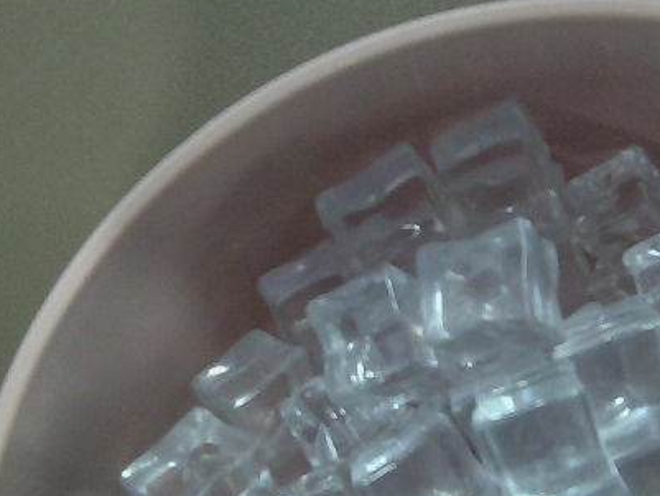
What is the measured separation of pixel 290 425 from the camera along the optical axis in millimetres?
170

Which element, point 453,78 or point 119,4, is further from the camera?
point 119,4

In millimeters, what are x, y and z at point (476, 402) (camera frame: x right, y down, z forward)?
(29, 31, 147)

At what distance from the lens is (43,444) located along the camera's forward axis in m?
0.134

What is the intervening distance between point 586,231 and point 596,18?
5.4 cm

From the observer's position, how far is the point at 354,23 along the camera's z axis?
21.8 centimetres

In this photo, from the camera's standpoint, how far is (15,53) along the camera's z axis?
22.8 centimetres

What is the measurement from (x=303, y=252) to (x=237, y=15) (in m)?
0.085

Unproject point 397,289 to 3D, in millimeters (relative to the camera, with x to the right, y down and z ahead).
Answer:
(13, 8, 151)

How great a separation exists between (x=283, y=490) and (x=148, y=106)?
11.6cm

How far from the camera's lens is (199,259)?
0.489ft

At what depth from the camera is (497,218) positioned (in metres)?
0.155

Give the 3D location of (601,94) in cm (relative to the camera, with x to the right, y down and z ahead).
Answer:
(5.1, -2.9, 14.1)

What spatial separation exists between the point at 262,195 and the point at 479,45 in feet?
0.160

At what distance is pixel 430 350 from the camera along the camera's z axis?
15.0cm

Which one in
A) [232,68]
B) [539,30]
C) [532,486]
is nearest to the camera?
[539,30]

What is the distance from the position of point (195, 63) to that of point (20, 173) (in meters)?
0.060

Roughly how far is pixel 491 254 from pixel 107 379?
3.04 inches

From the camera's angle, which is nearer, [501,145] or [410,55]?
[410,55]

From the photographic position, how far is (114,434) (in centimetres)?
15.6

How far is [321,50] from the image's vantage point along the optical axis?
0.718 ft

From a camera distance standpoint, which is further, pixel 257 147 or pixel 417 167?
pixel 417 167

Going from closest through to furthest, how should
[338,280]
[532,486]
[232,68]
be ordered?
[532,486] → [338,280] → [232,68]
